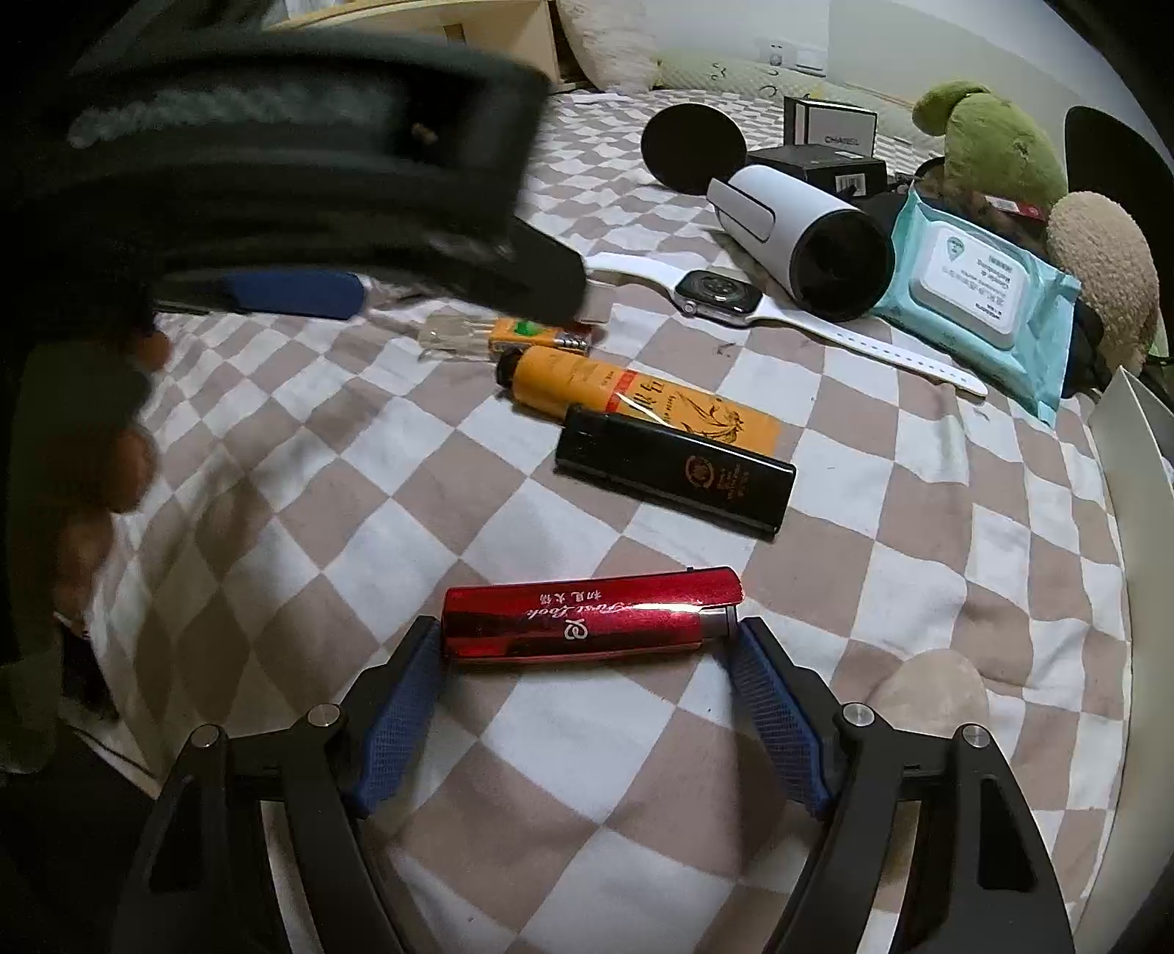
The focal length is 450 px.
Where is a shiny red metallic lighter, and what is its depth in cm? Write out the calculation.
Pixel: (613, 617)
Opposite edges: (589, 580), (595, 659)
Apparent size = √((595 - 589)² + (659 - 580)²) = 79 px
True size ≈ 2.1 cm
Depth = focal length · true size / apparent size = 450 · 2.1 / 79 = 12.0 cm
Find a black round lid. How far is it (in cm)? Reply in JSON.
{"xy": [690, 144], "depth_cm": 30.3}
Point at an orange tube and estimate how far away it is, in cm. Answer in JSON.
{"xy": [544, 379], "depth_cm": 16.6}
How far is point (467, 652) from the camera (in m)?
0.111
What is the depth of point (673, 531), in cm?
14.2
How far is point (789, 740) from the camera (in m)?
0.075
